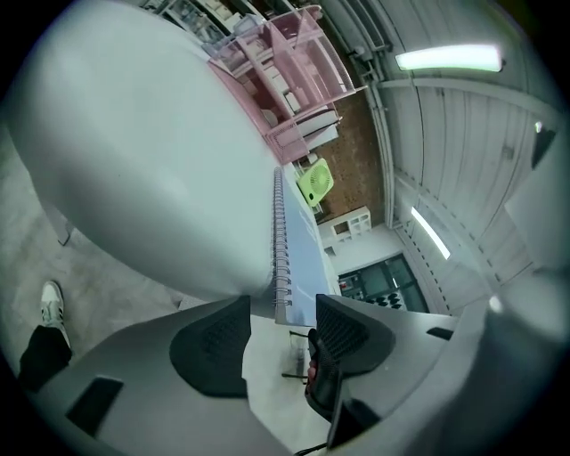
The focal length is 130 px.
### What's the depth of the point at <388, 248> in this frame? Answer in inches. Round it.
135 in

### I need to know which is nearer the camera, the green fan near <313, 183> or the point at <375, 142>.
The green fan near <313, 183>

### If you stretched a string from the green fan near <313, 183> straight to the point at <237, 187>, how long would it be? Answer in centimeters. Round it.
42 cm

